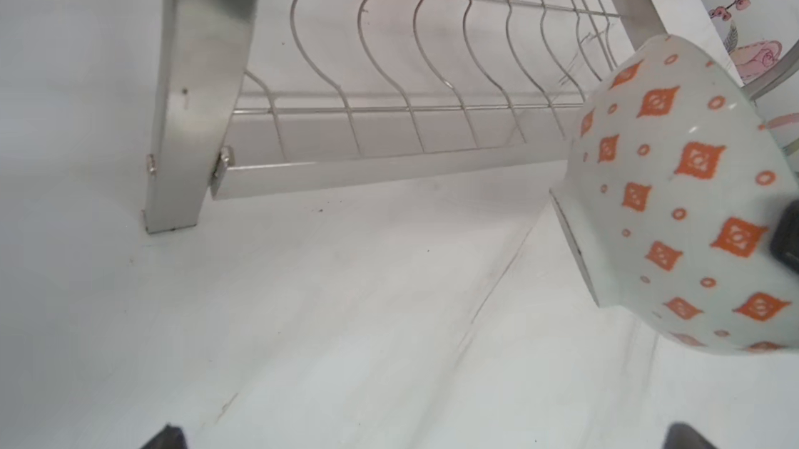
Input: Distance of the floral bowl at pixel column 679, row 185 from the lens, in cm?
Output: ~14.2 cm
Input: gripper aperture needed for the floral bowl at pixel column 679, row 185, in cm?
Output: ~7.4 cm
